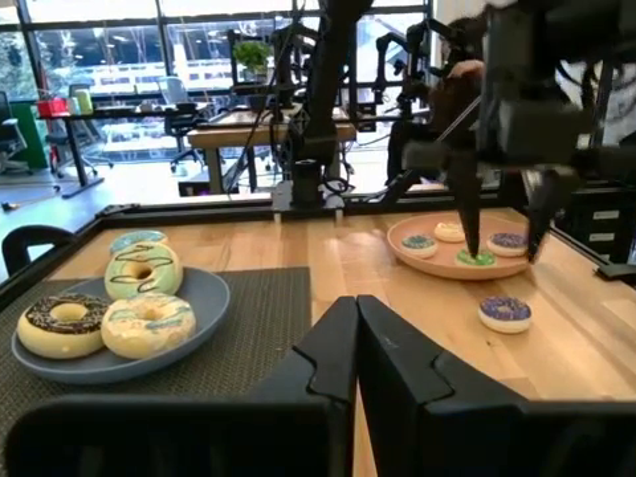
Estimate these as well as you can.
the depth at pixel 541,331 in inches? Digits only.
15.6
the depth at pixel 90,150 in inches? Digits only.
171.5
the depth at pixel 416,444 in inches? Digits only.
2.4
